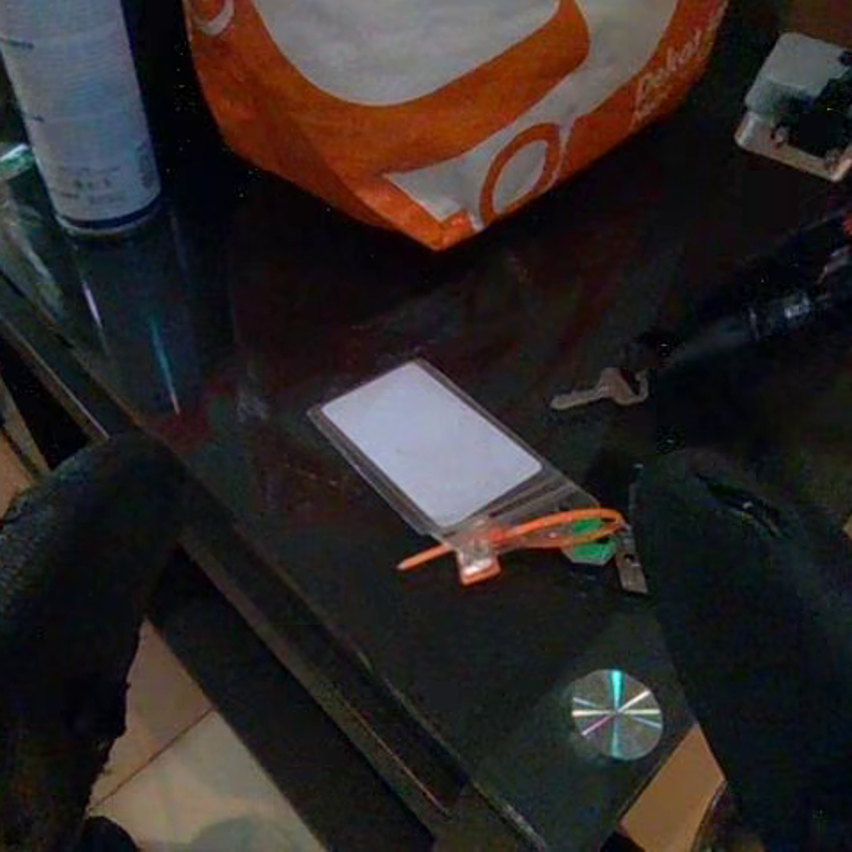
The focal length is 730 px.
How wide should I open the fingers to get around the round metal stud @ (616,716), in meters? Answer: 0.028 meters.
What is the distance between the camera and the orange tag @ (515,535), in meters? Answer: 0.256 meters.
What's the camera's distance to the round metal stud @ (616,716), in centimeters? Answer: 23.2 centimeters.
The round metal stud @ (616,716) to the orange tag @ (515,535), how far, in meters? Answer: 0.066 meters.
